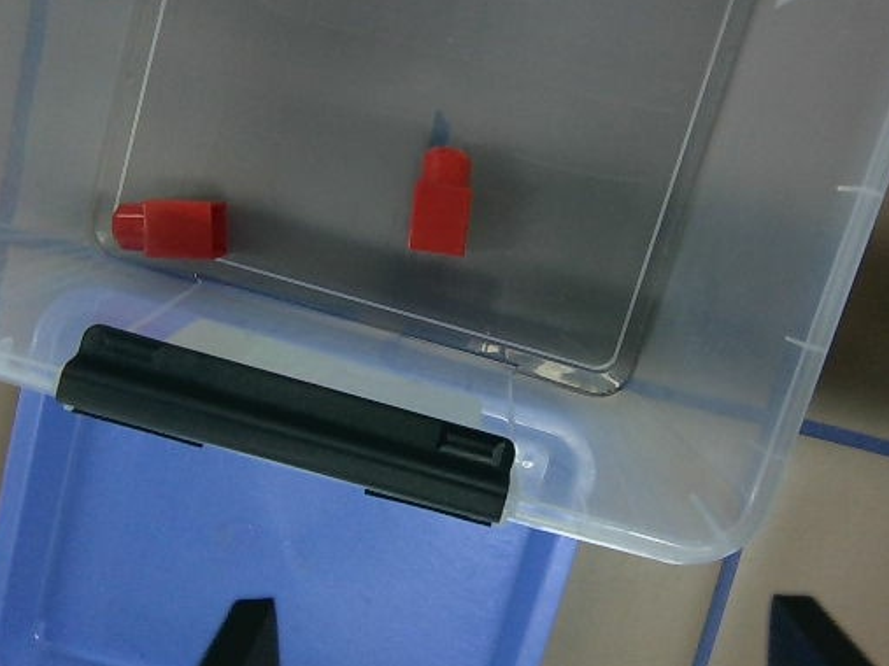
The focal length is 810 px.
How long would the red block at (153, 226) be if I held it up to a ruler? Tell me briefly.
I'd say 0.061 metres.
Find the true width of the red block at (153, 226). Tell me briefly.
Probably around 0.031 metres.
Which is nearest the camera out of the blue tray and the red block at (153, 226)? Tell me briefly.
That's the red block.
